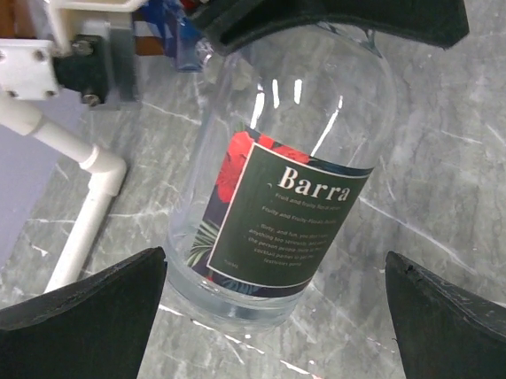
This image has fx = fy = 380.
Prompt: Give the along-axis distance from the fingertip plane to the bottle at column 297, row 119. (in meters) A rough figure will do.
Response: 0.05 meters

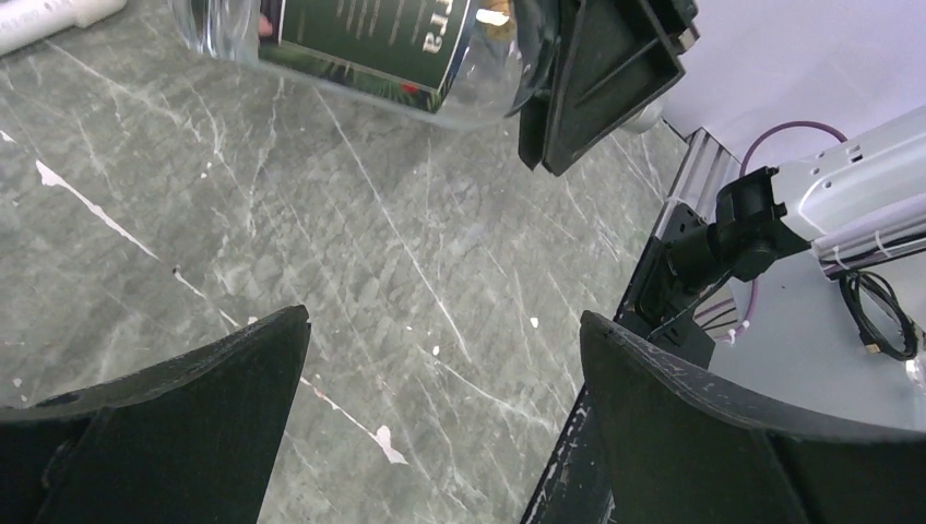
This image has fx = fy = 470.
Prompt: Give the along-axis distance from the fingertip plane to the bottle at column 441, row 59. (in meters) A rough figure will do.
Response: 0.10 meters

